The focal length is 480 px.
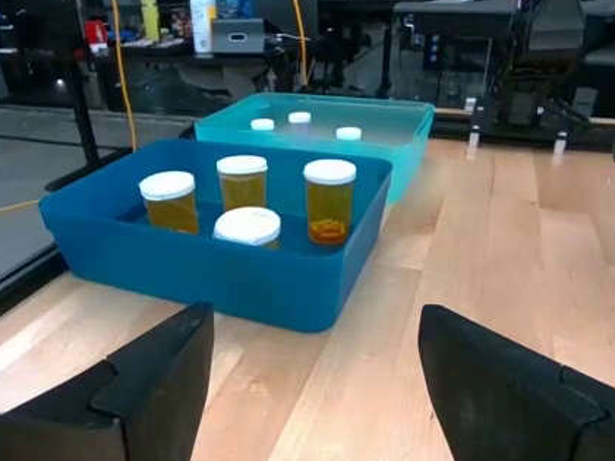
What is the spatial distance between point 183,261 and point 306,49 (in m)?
1.876

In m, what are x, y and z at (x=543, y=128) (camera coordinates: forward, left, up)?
(0.669, -0.320, 0.139)

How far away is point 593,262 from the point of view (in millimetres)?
412

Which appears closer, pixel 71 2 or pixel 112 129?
pixel 71 2

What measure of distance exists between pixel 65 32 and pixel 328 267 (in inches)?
90.65

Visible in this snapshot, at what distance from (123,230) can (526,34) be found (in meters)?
0.527

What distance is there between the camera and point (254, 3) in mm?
1934

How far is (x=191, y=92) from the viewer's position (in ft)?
10.570

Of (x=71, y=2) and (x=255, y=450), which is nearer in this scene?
(x=255, y=450)

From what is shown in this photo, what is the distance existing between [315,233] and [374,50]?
241.0 centimetres

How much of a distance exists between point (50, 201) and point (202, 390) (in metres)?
0.341

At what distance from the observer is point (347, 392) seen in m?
0.283

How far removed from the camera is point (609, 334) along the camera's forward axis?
0.332m

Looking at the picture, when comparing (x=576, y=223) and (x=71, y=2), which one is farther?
(x=71, y=2)

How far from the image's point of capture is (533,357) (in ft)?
0.260

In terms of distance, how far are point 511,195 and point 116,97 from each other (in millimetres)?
3318

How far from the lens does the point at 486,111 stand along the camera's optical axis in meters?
0.707

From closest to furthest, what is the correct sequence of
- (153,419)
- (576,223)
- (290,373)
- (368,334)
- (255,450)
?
(153,419) < (255,450) < (290,373) < (368,334) < (576,223)

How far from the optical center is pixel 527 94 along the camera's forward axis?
65.5 centimetres

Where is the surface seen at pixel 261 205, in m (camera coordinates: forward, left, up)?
(0.436, 0.043, 0.023)

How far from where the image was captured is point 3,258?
1893 millimetres

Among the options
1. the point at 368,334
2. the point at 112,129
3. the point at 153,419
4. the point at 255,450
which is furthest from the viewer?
the point at 112,129

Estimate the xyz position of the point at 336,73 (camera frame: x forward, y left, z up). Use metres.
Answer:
(2.618, -0.149, 0.849)
